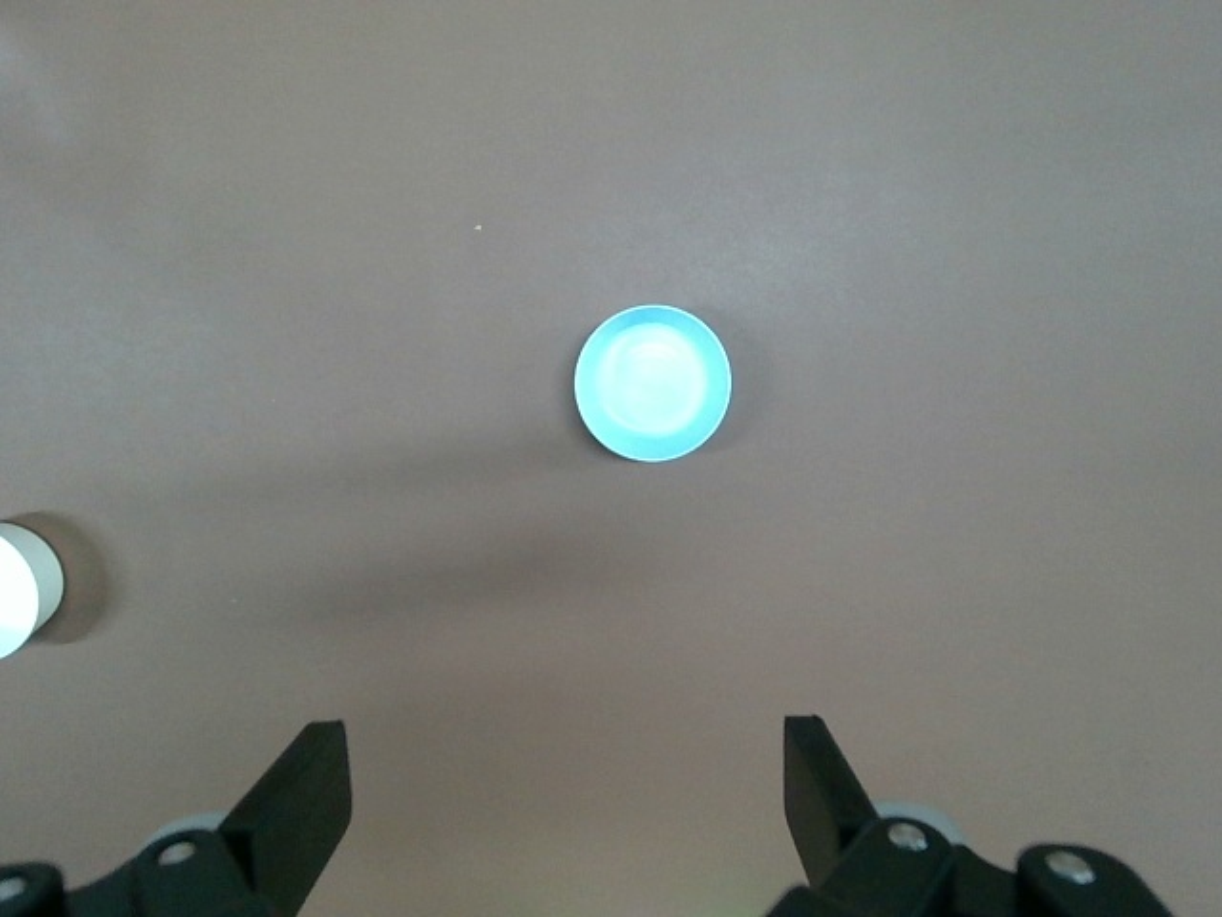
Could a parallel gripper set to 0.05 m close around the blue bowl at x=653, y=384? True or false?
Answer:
False
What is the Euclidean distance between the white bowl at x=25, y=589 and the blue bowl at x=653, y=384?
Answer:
0.533 m
